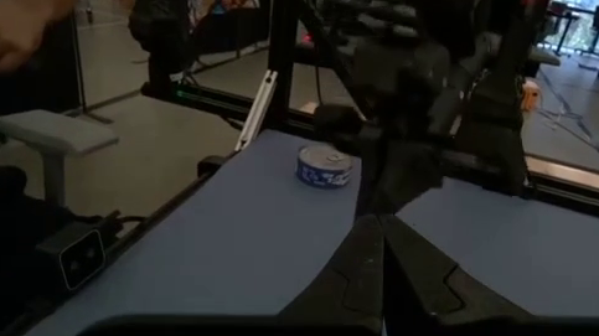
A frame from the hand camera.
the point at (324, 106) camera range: 38.0 cm
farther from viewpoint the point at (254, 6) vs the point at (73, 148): The point at (254, 6)
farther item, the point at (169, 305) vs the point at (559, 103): The point at (559, 103)
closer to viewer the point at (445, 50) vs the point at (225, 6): The point at (445, 50)
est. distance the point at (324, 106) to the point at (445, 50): 12.2 cm
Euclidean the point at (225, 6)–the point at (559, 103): 352.5 cm
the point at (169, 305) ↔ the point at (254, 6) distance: 377.9 cm
